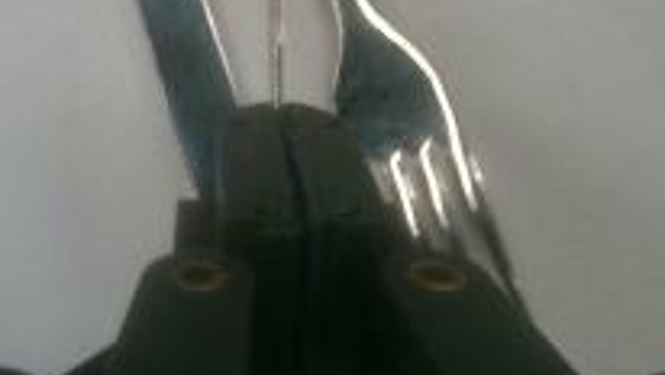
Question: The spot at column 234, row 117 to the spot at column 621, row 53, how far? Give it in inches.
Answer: 3.3 in

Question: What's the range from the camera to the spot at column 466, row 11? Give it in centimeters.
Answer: 15.0 cm

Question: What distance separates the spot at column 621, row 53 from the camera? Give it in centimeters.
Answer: 14.9 cm

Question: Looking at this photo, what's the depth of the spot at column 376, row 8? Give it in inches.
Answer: 5.9 in

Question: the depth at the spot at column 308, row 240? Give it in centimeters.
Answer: 8.0 cm

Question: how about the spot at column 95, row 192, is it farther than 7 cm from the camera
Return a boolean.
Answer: true

